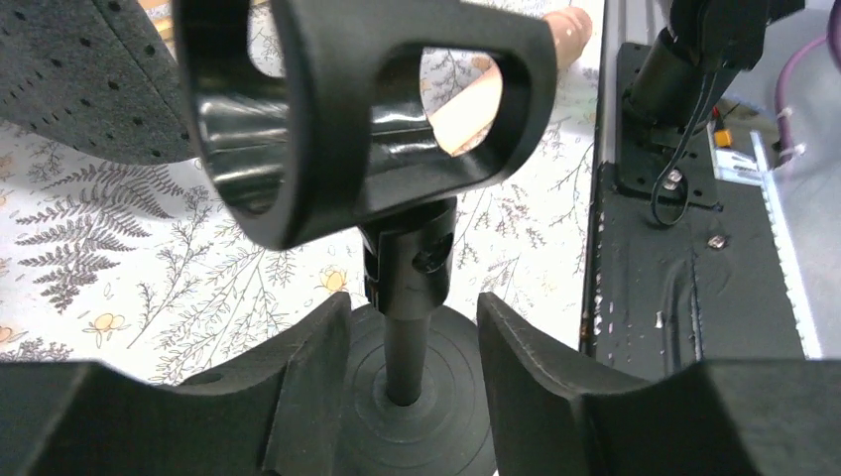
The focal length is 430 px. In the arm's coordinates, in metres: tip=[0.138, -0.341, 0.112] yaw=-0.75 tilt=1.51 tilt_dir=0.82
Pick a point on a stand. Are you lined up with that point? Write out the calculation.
Stand: pixel (416, 421)
Going straight down, the gripper lands at: (414, 378)
Gap right in the picture: about 0.001 m
Gap up in the picture: about -0.022 m
Picture right, in the arm's axes = (cos(yaw), sin(yaw)) = (cos(-0.75), sin(-0.75)) = (0.732, -0.682)
Picture up, in the arm's axes = (-sin(yaw), cos(yaw)) = (0.682, 0.732)
Move = gap right * picture right + gap up * picture up = 0.001 * (0.732, -0.682) + (-0.022) * (0.682, 0.732) = (-0.014, -0.017) m
Goal = tip + move = (0.138, -0.341) + (-0.014, -0.017) = (0.124, -0.358) m
Length of the move = sqrt((-0.014)^2 + (-0.017)^2) = 0.022 m
Lined up (within 0.02 m)? 0.022 >= 0.02, so no
